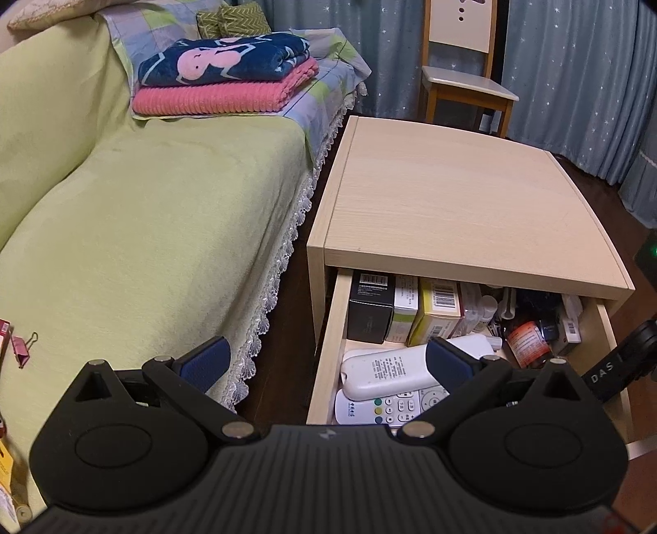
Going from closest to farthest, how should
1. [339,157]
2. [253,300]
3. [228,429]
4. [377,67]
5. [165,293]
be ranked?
[228,429]
[165,293]
[339,157]
[253,300]
[377,67]

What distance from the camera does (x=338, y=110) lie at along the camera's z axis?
1103mm

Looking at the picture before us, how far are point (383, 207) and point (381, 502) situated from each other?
28.7 cm

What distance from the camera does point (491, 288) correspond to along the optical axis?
1.037ft

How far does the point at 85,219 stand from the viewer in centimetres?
40.1

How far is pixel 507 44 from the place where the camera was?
3.728 ft

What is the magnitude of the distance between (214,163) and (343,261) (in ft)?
1.169

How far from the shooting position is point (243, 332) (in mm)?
528

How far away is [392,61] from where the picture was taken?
1.353 m

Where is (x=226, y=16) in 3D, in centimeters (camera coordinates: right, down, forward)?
(-39.4, -95.3, 81.1)

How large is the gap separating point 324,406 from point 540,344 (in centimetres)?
25.4

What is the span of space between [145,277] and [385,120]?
436 mm

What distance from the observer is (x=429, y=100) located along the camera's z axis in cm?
112.3

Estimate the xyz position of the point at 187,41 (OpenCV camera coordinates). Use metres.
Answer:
(-0.473, -0.754, 0.723)

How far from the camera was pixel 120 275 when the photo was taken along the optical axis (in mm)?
321

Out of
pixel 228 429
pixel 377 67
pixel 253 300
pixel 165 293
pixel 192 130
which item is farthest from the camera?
pixel 377 67

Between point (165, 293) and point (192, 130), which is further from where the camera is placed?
point (192, 130)

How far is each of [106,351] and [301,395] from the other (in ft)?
1.393

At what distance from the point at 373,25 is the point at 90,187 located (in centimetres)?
150.1

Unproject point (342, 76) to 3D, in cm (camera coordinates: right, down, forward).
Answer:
(4.9, -82.7, 113.0)

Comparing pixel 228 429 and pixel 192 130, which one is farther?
pixel 192 130

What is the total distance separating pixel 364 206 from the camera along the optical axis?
1.005 feet

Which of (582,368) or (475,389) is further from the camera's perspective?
(582,368)
